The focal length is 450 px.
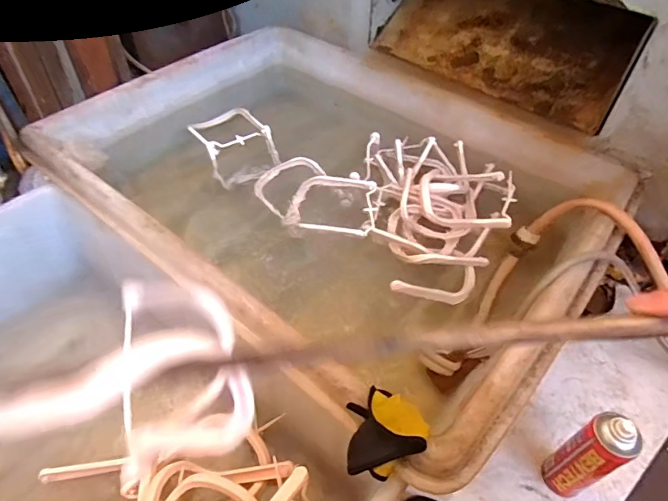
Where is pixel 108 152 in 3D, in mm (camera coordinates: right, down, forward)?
(-553, -240, 1111)

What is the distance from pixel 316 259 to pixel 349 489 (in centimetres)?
40.7

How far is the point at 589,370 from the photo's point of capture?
2.920 ft

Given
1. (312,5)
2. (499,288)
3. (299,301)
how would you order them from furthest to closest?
(312,5), (499,288), (299,301)

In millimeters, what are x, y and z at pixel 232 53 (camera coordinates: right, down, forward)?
(-288, -563, 1293)

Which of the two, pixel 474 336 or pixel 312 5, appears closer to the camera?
pixel 474 336

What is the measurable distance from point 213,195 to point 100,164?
0.831ft

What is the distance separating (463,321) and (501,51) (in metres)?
0.72

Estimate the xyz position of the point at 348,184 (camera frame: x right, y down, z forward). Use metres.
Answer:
(0.034, -0.152, 1.036)

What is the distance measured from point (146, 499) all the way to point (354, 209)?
0.69 meters

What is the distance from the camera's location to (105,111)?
1075mm

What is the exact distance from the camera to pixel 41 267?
3.176 ft

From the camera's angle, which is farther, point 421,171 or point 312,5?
point 312,5

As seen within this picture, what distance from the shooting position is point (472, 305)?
85.9cm

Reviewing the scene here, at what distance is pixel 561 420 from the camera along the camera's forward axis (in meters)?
0.83

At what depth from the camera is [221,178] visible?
109.9 centimetres

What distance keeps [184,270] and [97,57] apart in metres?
0.80

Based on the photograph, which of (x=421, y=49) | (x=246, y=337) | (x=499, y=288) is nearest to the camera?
(x=246, y=337)

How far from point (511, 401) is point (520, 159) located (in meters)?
0.69

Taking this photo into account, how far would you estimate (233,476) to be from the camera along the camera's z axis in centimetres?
65.3

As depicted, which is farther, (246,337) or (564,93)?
(564,93)

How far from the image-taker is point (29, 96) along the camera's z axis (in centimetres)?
110.1

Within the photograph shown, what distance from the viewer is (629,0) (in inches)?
33.16
